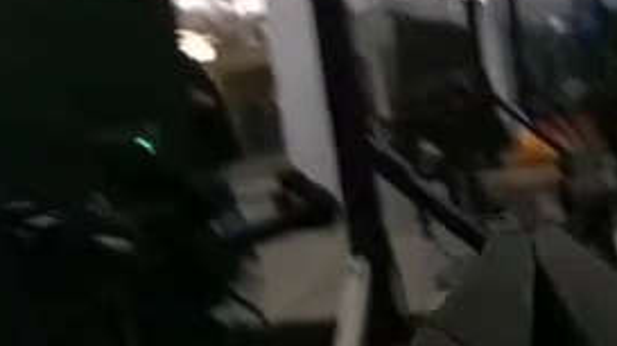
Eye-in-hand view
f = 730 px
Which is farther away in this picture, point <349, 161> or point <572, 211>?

That would be point <349, 161>.

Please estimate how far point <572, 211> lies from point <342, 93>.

Estimated: 28.9 centimetres.

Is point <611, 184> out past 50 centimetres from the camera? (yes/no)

yes

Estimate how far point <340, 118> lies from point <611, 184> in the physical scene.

Estimated: 31.3 centimetres.

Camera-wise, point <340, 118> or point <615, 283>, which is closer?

Point <615, 283>, it seems.

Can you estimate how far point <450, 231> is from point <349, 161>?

Straight line: 13.9 centimetres.

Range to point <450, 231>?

Close to 80.8 centimetres.

